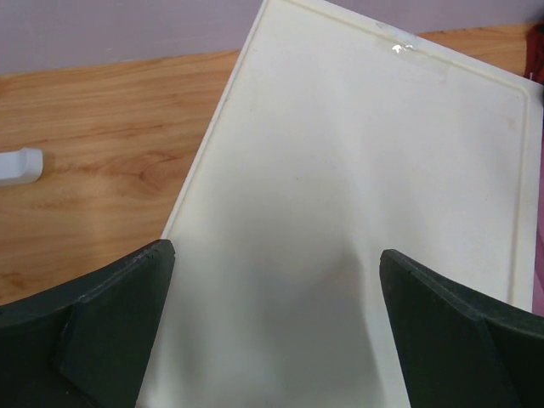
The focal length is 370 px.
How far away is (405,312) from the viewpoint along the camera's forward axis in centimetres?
11.8

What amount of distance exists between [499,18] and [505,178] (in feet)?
1.61

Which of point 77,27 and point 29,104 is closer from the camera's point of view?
point 77,27

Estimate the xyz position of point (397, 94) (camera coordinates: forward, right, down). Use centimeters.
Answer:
(19.8, 6.8, -5.9)

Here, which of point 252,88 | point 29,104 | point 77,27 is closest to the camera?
point 252,88

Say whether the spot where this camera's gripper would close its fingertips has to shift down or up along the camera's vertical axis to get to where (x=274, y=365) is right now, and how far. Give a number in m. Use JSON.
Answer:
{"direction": "down", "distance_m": 0.047}

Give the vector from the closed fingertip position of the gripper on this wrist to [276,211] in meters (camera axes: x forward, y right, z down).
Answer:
(0.021, 0.001, -0.017)

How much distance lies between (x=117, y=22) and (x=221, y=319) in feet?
1.21

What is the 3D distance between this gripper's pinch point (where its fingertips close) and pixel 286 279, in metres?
0.02

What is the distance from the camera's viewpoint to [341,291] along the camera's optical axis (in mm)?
164

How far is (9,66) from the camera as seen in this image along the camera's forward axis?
412 millimetres

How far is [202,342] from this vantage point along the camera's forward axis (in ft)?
0.49

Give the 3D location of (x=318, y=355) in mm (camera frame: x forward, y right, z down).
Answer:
(154, 20, 64)

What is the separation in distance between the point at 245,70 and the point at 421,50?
0.10 metres

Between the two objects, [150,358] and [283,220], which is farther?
[283,220]

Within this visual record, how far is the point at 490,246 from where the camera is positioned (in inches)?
7.09

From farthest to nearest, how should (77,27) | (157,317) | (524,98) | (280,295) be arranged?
(77,27), (524,98), (280,295), (157,317)

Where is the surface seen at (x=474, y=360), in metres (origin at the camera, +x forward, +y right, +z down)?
(0.078, 0.044, 0.034)

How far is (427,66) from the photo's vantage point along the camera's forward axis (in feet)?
0.68

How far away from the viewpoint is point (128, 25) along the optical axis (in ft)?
1.31

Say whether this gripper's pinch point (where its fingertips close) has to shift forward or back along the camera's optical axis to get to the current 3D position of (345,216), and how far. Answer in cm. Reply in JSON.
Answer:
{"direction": "forward", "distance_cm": 2.6}

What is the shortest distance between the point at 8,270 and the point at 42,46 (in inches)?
9.44

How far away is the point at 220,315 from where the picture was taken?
153mm

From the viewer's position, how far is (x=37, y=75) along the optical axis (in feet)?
1.40

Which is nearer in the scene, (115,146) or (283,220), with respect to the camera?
(283,220)

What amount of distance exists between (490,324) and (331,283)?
9.4 centimetres
